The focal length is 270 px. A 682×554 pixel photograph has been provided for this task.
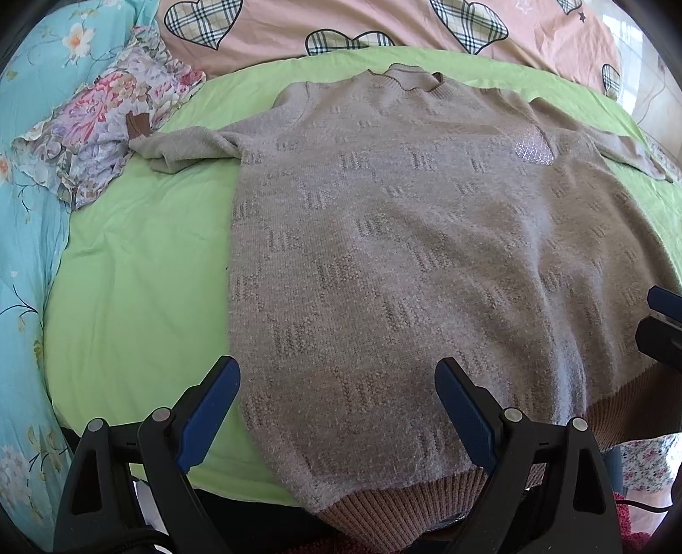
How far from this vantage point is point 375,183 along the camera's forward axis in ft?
0.689

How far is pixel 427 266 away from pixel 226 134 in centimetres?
28.9

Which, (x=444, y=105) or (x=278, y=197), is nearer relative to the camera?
(x=278, y=197)

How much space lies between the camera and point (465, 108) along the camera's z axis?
314mm

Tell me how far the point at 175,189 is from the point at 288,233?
197mm

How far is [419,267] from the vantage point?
16.0 cm

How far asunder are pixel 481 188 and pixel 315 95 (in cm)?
28.3

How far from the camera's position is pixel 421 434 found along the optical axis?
111mm

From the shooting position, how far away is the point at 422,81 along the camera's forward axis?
335mm

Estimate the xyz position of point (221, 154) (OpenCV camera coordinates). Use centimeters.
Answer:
(-14.8, -15.2, 27.7)

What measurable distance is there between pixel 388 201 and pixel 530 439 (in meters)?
0.179

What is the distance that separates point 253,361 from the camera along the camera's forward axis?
145mm

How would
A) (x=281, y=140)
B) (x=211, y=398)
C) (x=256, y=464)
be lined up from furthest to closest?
1. (x=281, y=140)
2. (x=256, y=464)
3. (x=211, y=398)

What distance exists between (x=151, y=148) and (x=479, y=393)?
1.612 feet

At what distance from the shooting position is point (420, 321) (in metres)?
0.142

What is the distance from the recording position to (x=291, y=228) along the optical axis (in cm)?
19.9

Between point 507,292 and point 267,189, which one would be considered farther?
point 267,189

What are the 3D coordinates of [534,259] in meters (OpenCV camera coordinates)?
(0.131, -0.013, 0.144)

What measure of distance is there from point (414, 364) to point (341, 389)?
0.134 ft

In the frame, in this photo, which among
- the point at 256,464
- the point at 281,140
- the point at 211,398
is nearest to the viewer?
the point at 211,398

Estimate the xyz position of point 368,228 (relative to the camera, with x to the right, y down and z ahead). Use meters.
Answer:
(0.019, -0.034, 0.183)

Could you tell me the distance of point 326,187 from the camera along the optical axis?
0.711 feet
